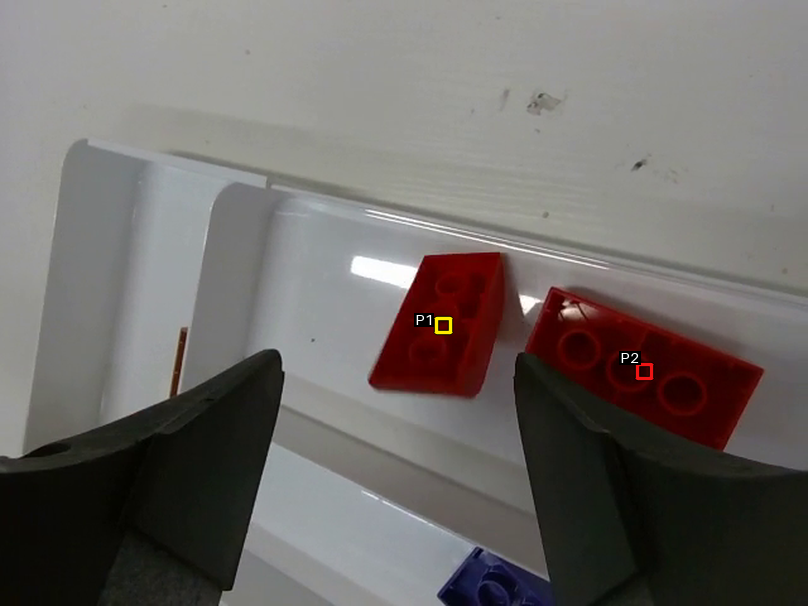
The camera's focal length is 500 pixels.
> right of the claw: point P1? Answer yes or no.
Yes.
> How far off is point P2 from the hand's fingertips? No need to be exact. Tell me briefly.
It measures 8 cm.
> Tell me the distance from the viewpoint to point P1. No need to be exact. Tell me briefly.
I'd say 18 cm.
